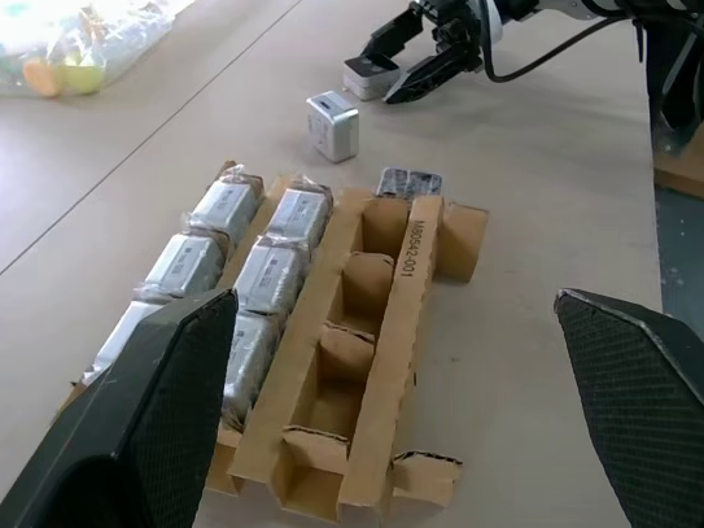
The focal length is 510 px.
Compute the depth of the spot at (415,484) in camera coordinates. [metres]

0.202 m

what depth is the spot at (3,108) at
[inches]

17.5 in

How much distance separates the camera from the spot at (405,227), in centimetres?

28.8 cm

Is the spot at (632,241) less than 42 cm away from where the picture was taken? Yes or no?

yes

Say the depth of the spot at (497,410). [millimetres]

240 mm

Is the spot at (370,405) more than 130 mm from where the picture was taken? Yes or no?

yes

